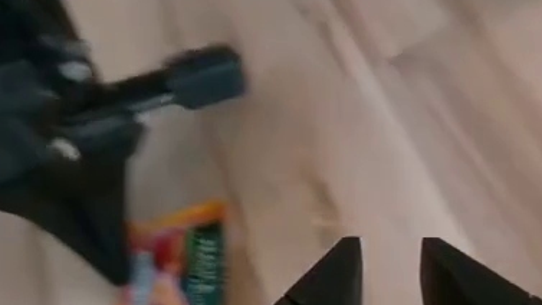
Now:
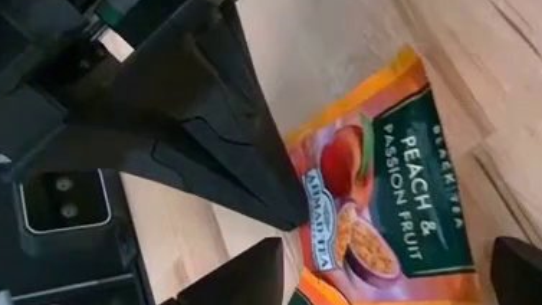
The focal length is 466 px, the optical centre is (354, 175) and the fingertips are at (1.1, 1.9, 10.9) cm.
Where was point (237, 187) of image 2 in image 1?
[93, 245]
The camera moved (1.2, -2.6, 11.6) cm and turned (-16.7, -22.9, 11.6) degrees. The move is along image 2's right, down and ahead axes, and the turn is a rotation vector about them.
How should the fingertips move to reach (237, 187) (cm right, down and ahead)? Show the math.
In image 1: (93, 245)
Lens distortion: small
Without the rotation = (93, 245) rotated by (16.7, 22.9, -11.6) degrees = (307, 134)
Shift in x = 307 - 237 = 70 px
Pixels from centre = 307 - 354 = -47 px
Depth = (focal length * move right - pixels from centre * move ahead) / shift = (466 * 1.2 - (-47) * 11.6) / 70 = (559.2 - (-545.2)) / 70 = 1104.4 / 70 = 15.8 cm
Right of the camera = (x - centre x) * depth / focal length = (237 - 354) * 15.8 / 466 = -4.0 cm
Down from the camera = (y - centre y) * depth / focal length = (187 - 175) * 15.8 / 466 = 0.4 cm
Offset = (right, down, depth) - fingertips = (-4.0, 0.4, 15.8) - (1.1, 1.9, 10.9) = (-5.1, -1.5, 4.9) cm
Between the fingers? no
